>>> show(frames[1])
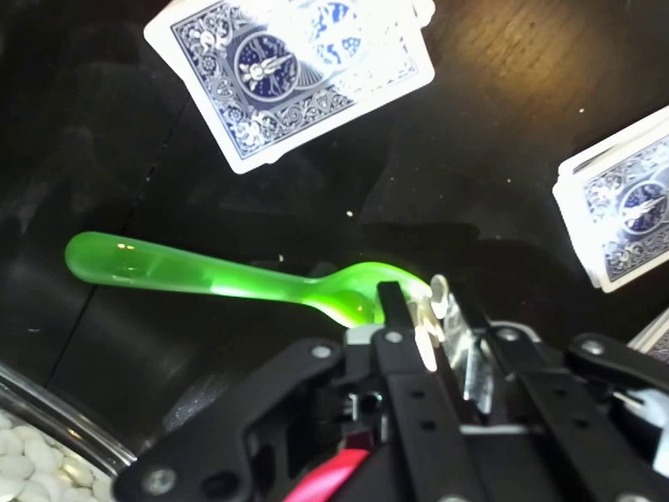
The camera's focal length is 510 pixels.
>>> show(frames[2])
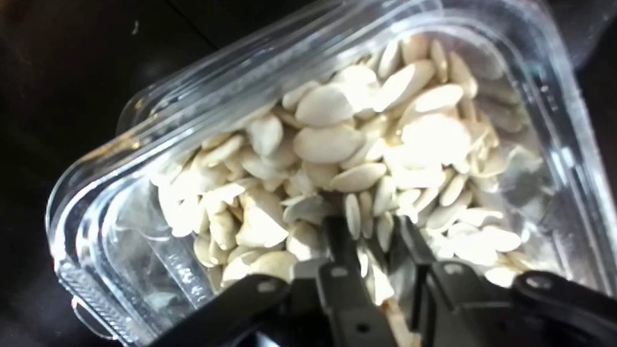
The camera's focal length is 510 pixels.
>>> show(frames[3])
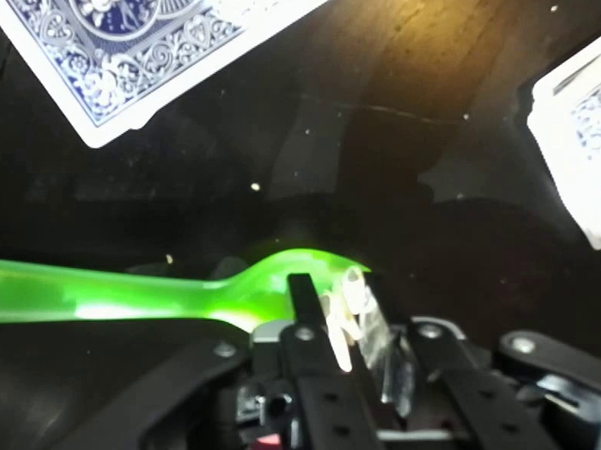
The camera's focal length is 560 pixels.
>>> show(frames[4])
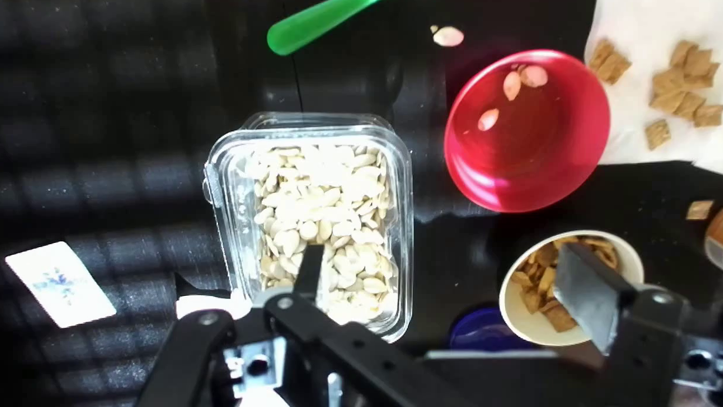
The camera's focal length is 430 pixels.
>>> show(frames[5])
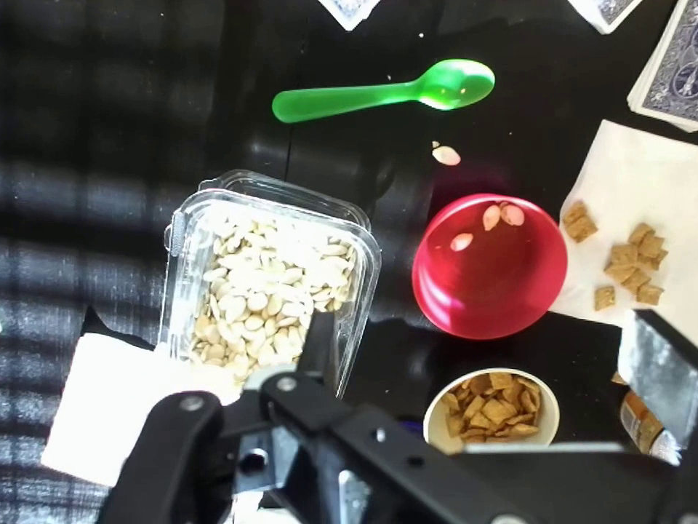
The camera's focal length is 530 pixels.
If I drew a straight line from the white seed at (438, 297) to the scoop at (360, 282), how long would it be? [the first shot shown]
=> about 6.0 cm
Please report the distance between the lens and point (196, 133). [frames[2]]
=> about 13.4 cm
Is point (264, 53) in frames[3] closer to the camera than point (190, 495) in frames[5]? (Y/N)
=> N
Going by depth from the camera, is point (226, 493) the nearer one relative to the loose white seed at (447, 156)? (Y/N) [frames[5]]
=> Y
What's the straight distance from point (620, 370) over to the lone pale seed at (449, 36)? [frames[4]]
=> about 29.1 cm
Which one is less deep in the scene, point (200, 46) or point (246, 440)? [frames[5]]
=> point (246, 440)
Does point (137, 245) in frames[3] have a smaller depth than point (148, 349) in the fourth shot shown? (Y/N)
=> Y
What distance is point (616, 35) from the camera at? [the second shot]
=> about 20.3 cm
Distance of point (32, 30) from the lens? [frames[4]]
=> about 32.4 cm
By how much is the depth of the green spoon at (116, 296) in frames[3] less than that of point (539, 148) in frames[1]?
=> 5.6 cm
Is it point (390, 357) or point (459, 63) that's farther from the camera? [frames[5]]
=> point (390, 357)
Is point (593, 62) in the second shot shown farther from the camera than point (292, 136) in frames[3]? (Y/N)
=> Y
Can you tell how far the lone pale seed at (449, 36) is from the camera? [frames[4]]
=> about 32.5 cm
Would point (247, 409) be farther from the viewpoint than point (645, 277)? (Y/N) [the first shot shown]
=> N
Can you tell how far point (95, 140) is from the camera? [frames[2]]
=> about 19.2 cm
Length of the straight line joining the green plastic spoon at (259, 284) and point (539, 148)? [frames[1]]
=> about 13.4 cm
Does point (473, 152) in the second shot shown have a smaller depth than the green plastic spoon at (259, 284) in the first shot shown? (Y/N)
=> Y
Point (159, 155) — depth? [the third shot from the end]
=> about 16.5 cm
